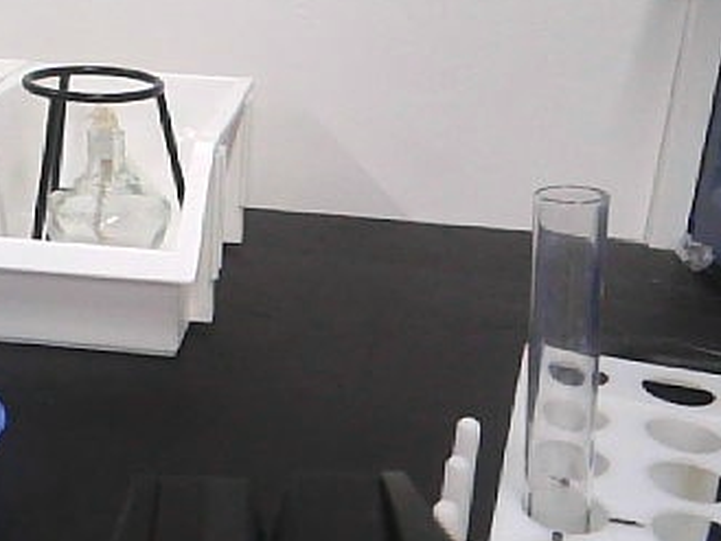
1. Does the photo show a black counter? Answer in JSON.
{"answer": true}
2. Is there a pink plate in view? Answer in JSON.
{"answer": false}
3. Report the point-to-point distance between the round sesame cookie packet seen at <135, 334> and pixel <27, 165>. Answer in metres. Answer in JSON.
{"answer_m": null}
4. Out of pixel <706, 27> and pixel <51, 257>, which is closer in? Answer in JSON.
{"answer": "pixel <51, 257>"}
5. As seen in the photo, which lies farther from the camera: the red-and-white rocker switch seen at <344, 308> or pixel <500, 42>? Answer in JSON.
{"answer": null}
